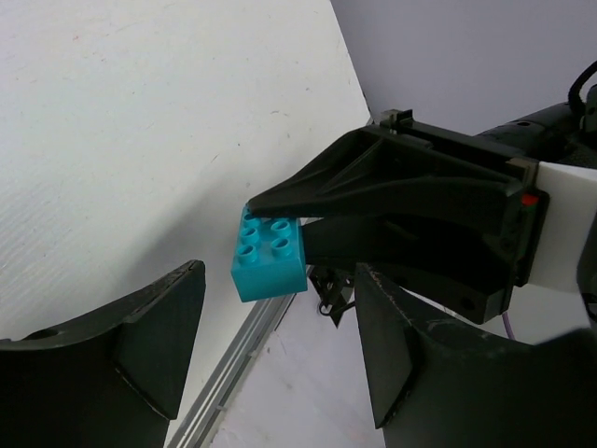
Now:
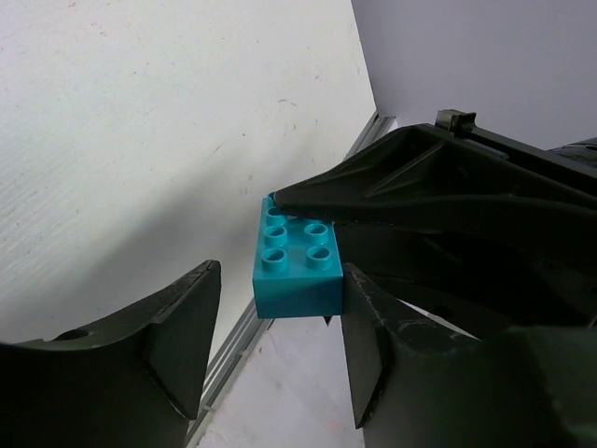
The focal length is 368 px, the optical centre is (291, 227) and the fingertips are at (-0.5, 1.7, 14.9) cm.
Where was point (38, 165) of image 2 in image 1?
[51, 177]
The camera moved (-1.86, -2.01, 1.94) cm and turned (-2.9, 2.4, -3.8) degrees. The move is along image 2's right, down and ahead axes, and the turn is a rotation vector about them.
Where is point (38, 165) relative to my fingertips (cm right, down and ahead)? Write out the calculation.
Same point in image 1: (51, 177)
Lens distortion: small
With the camera's turn undone = (51, 177) rotated by (2.9, -2.4, 3.8) degrees = (31, 139)
Parallax in y = 139 - 165 = -26 px
Pixels from centre = 139 - 227 = -88 px
Depth = (focal length · move down - pixels from centre · move ahead) / parallax = (368 · (-2.01) - (-88) · 1.94) / (-26) = (-739.68 - (-170.72)) / (-26) = -568.96 / (-26) = 21.9 cm
Right of the camera ≈ -15.3 cm
Down from the camera ≈ -3.7 cm
Offset = (right, down, depth) - fingertips = (-15.3, -3.7, 21.9) - (-0.5, 1.7, 14.9) = (-14.8, -5.4, 7.0) cm
Between the fingers? no
